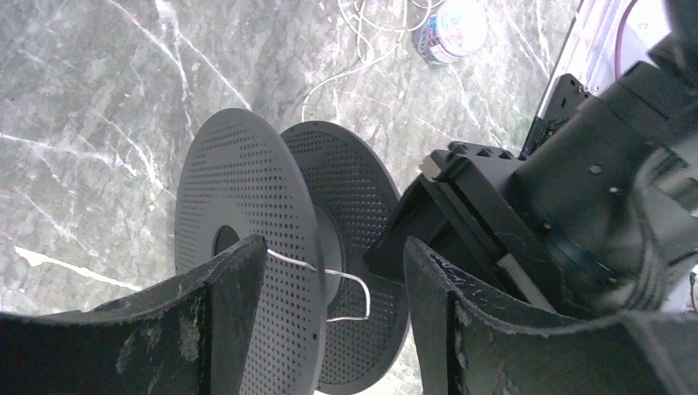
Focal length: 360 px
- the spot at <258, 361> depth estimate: 7.3 inches
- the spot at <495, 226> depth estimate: 4.8 inches
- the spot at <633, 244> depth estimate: 4.2 inches
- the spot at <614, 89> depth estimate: 4.4 inches
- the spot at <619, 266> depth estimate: 4.3 inches
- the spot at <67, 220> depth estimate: 11.3 inches
